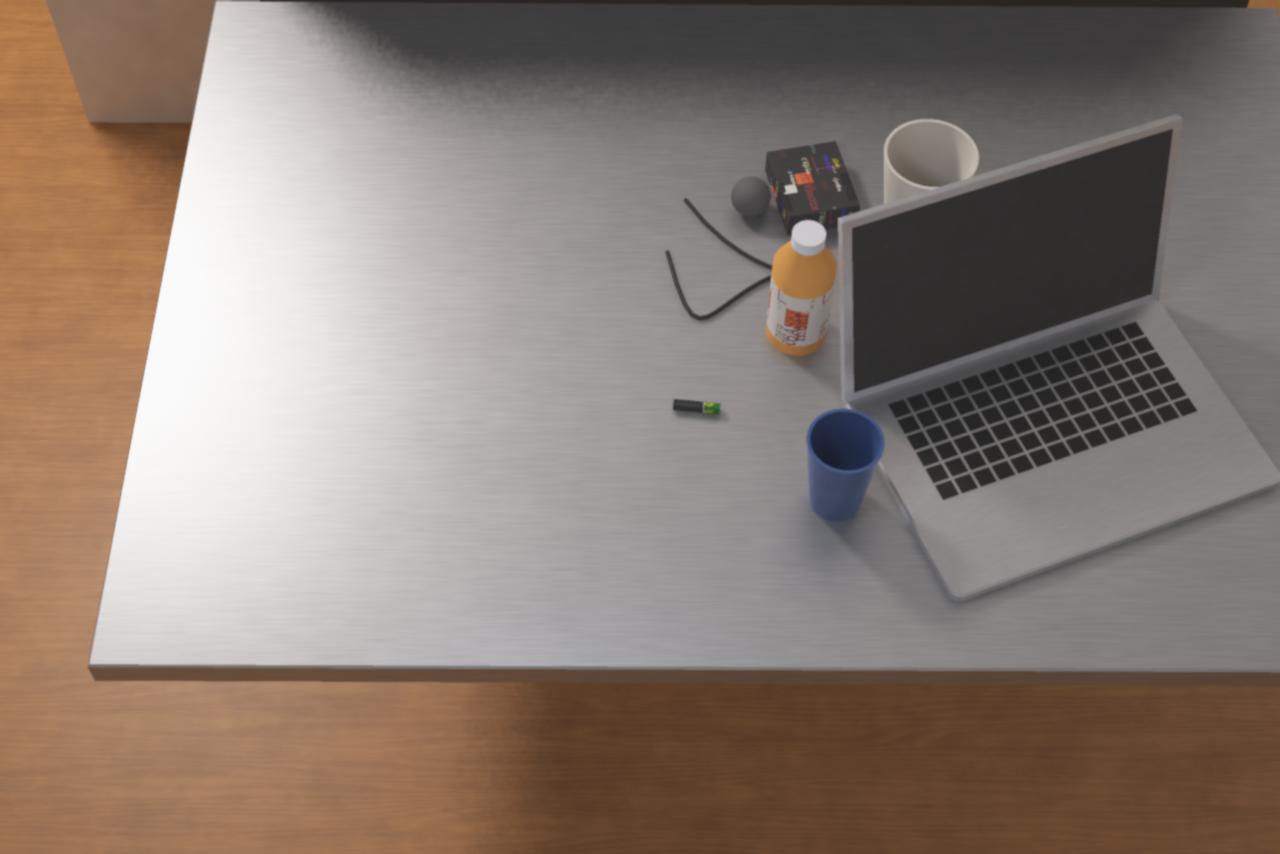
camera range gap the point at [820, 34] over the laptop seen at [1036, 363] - 0.26 m.
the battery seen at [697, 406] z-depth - 1.66 m.
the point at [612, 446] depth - 1.64 m.
